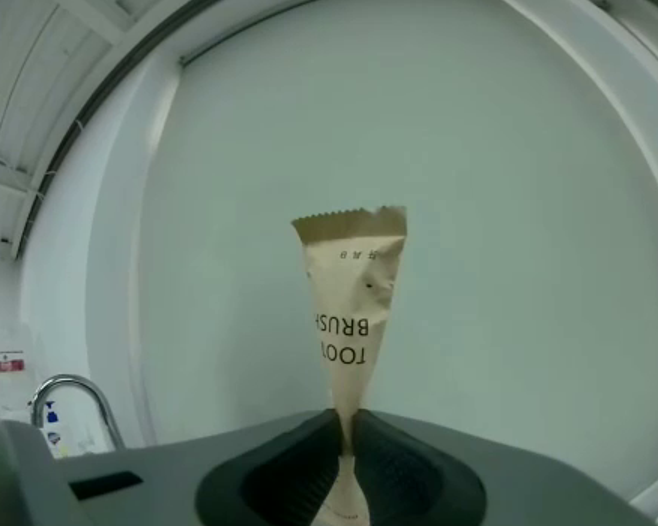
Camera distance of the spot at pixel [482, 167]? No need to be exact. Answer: Roughly 382 mm.
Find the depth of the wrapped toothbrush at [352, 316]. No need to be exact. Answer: 96 mm from the camera.
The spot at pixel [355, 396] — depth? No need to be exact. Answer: About 93 mm from the camera.
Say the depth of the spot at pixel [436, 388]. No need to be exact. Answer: About 311 mm from the camera.
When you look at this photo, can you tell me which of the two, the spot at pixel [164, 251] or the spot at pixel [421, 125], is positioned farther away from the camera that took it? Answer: Looks like the spot at pixel [164, 251].
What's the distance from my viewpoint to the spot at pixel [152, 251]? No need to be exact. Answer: Roughly 608 mm.
